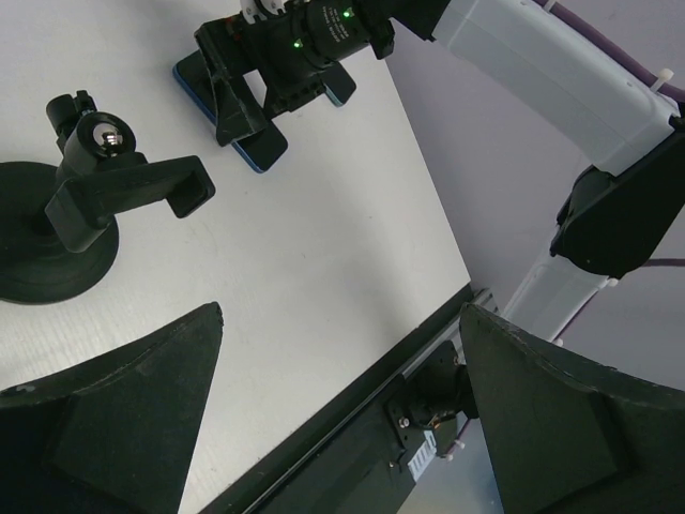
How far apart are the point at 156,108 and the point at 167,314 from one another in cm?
20.8

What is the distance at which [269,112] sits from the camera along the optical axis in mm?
429

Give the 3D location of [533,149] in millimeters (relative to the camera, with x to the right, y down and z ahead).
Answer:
(325, -197, 719)

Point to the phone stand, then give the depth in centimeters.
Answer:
[107, 193], 18.5 centimeters

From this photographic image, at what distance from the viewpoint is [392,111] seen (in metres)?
0.752

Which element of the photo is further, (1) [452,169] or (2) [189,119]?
(1) [452,169]

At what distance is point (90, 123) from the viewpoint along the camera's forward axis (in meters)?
0.202

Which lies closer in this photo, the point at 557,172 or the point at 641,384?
the point at 641,384

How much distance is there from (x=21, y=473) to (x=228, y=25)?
1.356 feet

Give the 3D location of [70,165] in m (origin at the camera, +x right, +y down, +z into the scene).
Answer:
(-0.141, -0.050, 0.213)

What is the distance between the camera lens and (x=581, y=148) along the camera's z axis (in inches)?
12.70

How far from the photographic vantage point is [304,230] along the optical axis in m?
0.527

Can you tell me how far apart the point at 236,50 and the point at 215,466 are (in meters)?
0.386

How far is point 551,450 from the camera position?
0.084 metres

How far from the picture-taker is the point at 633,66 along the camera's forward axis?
0.991 ft

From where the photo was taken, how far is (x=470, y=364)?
137 mm

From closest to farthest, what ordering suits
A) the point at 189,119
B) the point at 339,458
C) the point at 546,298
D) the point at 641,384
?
the point at 641,384, the point at 546,298, the point at 189,119, the point at 339,458

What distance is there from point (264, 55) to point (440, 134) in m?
0.493
